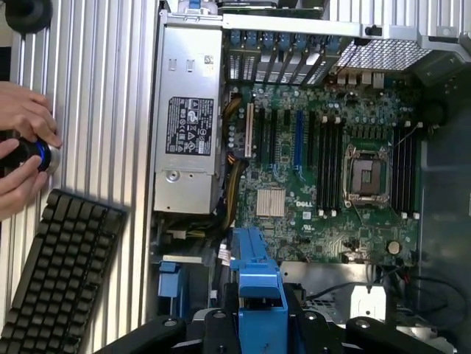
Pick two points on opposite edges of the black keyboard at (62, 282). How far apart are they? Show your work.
Actual span ≈ 12.3 cm
Endpoints: (23, 268), (95, 294)
Span in pixels = sqrt((95 - 23)^2 + (294 - 268)^2) = 77 px
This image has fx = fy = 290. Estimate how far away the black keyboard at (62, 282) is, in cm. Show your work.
Distance from the camera = focal length * actual span / span in pixels = 290 * 12.3 / 77 = 46.3 cm
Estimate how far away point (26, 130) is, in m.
0.444
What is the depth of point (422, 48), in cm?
34.6
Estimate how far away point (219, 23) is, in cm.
32.5
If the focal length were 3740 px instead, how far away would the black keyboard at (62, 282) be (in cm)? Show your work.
Distance from the camera = focal length * actual span / span in pixels = 3740 * 12.3 / 77 = 597.4 cm
